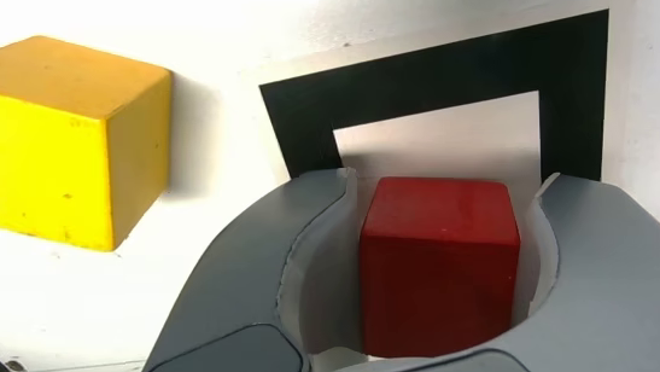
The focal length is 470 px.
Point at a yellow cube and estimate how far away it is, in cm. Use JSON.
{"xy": [71, 118], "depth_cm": 10.6}
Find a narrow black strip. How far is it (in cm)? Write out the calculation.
Position in the image: (556, 58)
Endpoints: (263, 95), (603, 95)
Apparent size = 603 − 263 = 340 px
True size ≈ 9.9 cm
Depth = focal length × true size / apparent size = 470 × 9.9 / 340 = 13.7 cm
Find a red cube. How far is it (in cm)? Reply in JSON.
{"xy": [438, 239], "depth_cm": 11.3}
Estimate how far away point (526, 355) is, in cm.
6.1
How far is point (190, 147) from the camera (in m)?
0.152
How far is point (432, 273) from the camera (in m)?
0.116
